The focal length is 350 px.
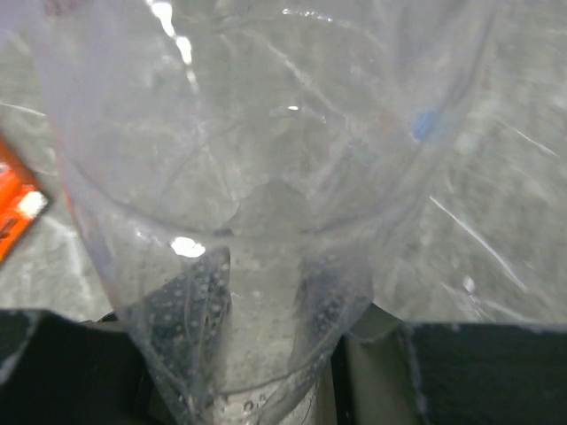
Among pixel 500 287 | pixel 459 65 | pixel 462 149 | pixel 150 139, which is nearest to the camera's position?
pixel 500 287

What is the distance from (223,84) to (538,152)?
0.26 meters

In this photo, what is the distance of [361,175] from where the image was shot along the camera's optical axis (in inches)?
10.38

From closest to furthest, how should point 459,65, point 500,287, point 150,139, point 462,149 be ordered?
1. point 500,287
2. point 462,149
3. point 459,65
4. point 150,139

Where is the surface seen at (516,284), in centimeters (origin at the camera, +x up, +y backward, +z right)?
(-4.4, -21.5, 14.7)

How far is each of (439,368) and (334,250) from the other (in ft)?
0.71

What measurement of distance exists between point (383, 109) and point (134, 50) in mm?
254

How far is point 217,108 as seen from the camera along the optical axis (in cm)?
31.3

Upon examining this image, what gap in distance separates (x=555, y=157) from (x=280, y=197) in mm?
191

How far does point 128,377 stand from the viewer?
6.4 centimetres

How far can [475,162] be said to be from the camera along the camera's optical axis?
0.793ft

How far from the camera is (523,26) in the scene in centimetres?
26.0

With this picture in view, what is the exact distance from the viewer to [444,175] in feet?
0.80

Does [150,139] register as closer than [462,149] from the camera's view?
No

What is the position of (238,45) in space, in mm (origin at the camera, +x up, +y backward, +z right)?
(157, -321, -40)

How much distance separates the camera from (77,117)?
0.35 meters

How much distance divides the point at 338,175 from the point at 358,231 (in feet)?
0.15

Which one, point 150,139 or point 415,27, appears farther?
point 150,139

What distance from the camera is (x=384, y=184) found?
25.8 centimetres

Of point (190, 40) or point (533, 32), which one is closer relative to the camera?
point (533, 32)

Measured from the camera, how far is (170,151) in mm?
312

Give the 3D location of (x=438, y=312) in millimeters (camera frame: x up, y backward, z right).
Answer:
(-63, -222, 100)

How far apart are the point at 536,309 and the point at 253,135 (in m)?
0.23
